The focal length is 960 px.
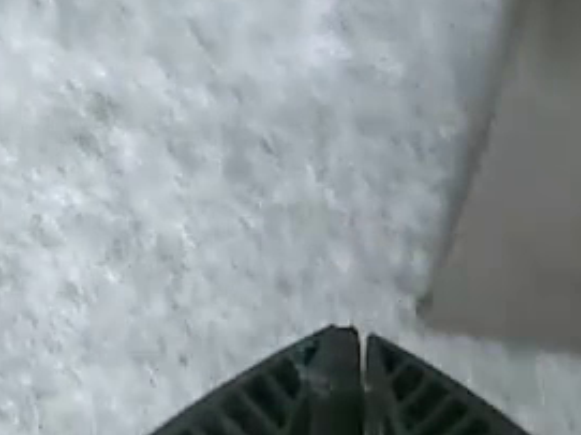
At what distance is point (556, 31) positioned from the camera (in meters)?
0.180

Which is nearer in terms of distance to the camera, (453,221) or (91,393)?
(453,221)

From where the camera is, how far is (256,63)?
191 millimetres

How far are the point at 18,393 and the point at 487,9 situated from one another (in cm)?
13.9

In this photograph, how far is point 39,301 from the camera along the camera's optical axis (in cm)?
22.3

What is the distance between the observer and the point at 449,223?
0.201 metres

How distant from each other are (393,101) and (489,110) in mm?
19

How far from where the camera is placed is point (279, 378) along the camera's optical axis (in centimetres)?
12.3

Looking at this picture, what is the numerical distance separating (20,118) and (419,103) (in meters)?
0.081

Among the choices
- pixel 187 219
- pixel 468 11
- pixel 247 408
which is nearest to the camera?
pixel 247 408

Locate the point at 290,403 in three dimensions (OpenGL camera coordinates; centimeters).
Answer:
(0.0, -2.2, -11.7)

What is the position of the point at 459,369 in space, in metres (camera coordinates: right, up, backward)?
(0.038, -0.034, -0.216)

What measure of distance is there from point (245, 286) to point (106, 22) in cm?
6.2

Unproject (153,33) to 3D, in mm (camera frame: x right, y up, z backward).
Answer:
(-26, 36, -192)

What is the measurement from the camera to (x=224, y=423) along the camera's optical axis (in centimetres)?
11.3

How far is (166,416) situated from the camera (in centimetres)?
23.2

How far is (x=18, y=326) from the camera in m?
0.226

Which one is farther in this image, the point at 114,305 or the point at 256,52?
the point at 114,305

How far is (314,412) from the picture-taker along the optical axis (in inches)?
4.71

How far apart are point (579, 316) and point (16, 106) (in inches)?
4.93

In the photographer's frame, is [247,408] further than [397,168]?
No

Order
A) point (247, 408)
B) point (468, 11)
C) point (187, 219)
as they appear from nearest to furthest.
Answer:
point (247, 408) < point (468, 11) < point (187, 219)
